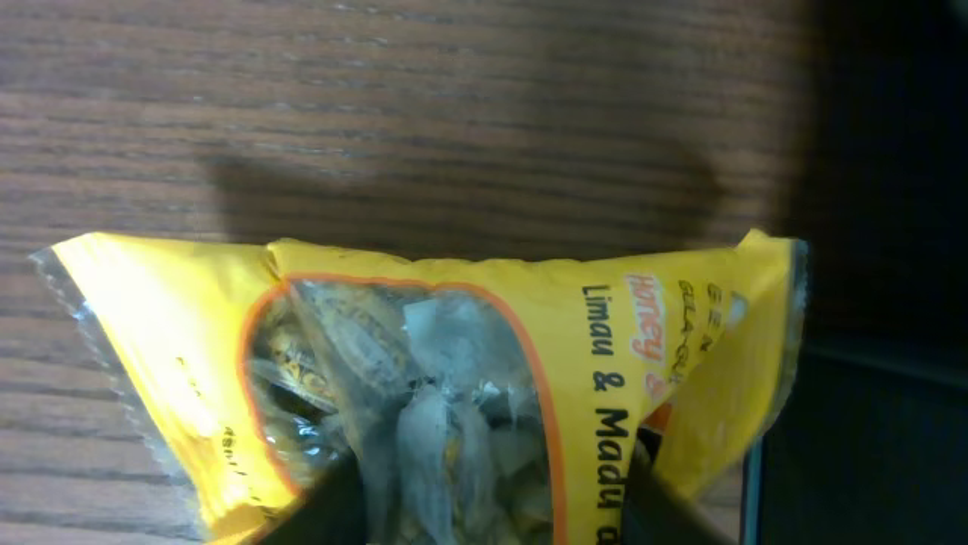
Input: Find the left/right offset of the yellow packet at (607, 327) relative to the tips of the gripper. Answer in centimetres. No need to be exact.
Output: 2 to the right
Input: Seen from my wrist camera, is the yellow packet at (607, 327) above or below my line, and how far? Answer in centimetres. No need to be exact.
Output: 3 up
Input: the depth at the yellow packet at (607, 327)? Answer in centimetres. No need to be exact.
Output: 7
